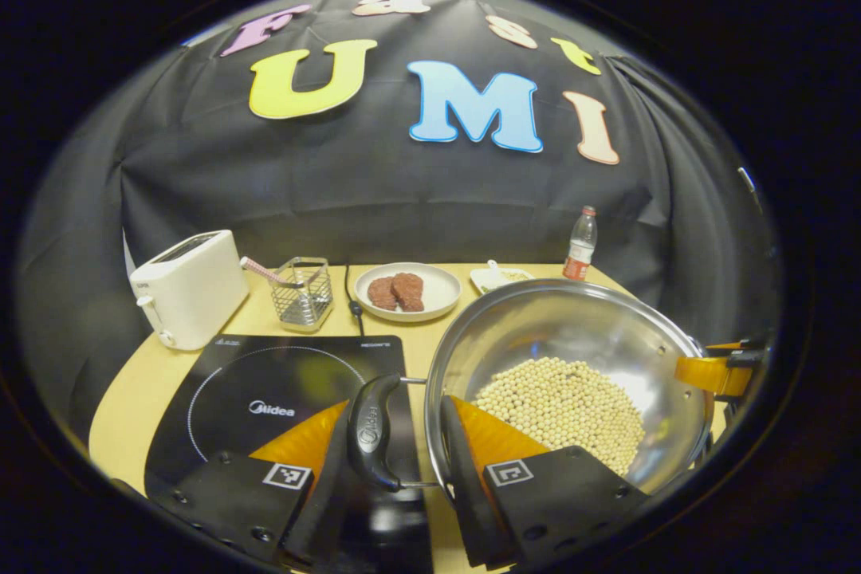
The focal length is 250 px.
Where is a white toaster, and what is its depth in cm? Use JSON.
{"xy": [190, 285], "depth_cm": 31.6}
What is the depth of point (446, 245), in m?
0.644
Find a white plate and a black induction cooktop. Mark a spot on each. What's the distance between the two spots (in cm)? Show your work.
White plate: at (442, 285), depth: about 54.1 cm
Black induction cooktop: at (264, 381), depth: about 25.4 cm
Difference across the image: about 28.8 cm
Depth difference = 54.1 - 25.4 = 28.7 cm
Distance = sqrt(difference across the image^2 + depth difference^2) = sqrt(28.8^2 + 28.7^2) = 40.7 cm
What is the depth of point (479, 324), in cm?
20.0
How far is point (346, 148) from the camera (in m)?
0.508
